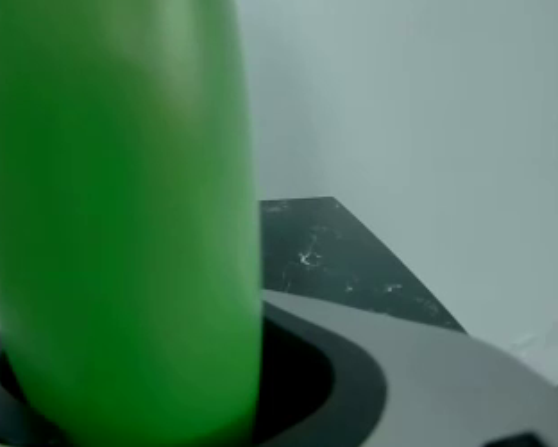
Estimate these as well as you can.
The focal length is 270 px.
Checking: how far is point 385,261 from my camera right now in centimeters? The depth is 23.0 cm.
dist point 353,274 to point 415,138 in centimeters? 28.9 cm
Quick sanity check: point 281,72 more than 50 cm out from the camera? No.
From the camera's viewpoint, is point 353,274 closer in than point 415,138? Yes.
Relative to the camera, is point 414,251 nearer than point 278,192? No.
